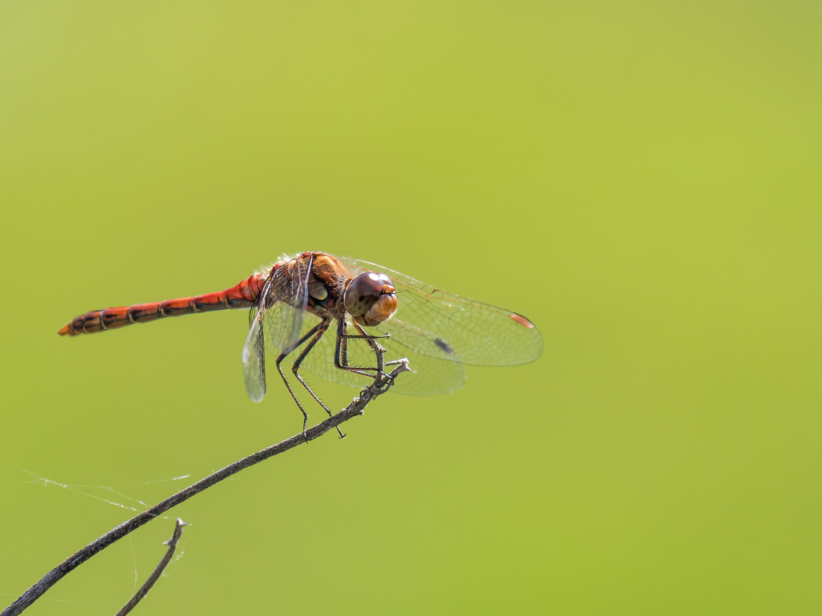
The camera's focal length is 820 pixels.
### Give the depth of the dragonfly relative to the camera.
0.09m

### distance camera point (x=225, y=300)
0.10m

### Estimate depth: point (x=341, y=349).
0.09m

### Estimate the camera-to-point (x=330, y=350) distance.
0.09m

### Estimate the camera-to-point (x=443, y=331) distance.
0.09m

